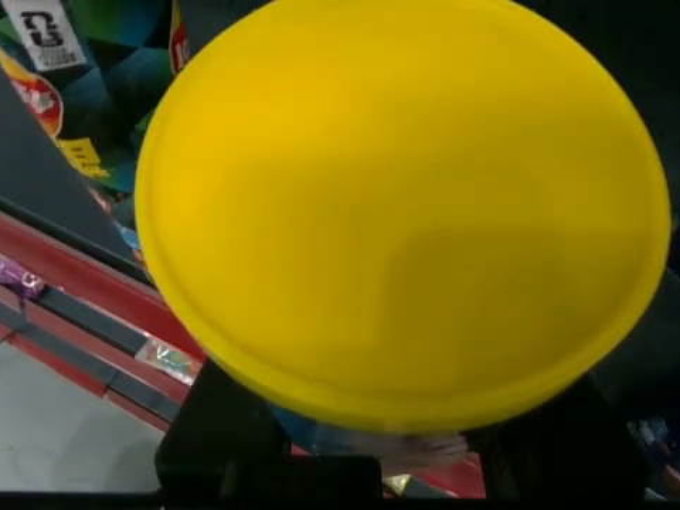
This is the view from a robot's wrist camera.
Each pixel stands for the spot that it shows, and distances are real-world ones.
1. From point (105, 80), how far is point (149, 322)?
18.3 cm.
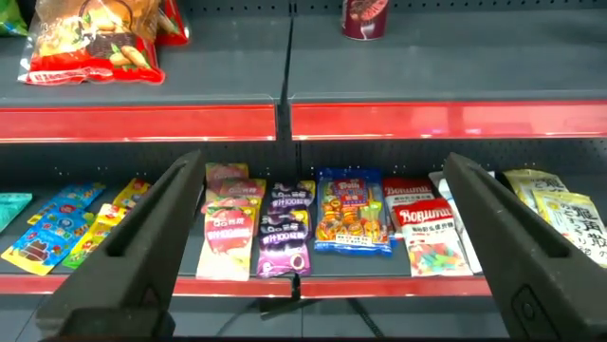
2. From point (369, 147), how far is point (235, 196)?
33.4 cm.
